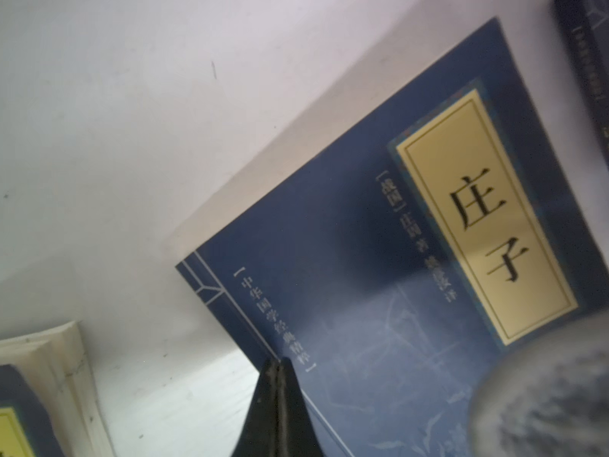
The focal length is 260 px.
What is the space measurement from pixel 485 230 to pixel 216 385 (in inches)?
4.97

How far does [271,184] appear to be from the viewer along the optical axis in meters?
0.097

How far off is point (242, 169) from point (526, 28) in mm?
123

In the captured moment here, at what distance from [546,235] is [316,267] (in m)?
0.096

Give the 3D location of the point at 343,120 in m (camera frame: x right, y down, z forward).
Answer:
(0.014, -0.038, 0.098)

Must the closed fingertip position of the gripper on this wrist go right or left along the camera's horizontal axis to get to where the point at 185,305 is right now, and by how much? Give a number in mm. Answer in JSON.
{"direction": "left", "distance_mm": 38}

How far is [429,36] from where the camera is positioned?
0.099 meters

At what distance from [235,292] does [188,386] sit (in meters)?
0.043

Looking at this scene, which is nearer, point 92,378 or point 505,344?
point 92,378

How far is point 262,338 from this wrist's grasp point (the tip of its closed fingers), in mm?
15

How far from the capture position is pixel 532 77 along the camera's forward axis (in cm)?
11.1

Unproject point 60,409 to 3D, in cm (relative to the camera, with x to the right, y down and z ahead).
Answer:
(-8.3, 5.7, 7.9)

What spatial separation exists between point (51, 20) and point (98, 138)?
36 mm

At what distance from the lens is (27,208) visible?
0.263 ft

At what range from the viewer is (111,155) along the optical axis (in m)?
0.084

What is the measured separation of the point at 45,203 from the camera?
81mm

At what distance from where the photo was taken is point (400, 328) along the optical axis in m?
0.116

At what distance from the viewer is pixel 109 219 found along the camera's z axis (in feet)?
0.284

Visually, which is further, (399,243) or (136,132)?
(399,243)

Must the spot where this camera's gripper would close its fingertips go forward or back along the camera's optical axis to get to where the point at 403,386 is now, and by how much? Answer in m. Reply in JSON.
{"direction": "forward", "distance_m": 0.026}

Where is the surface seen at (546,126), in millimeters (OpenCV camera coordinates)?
(99, -39, 115)

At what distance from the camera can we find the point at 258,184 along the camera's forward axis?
0.096 meters

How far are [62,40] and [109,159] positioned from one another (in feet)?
0.123

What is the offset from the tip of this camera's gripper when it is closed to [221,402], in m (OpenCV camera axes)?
(-0.027, 0.020, 0.012)
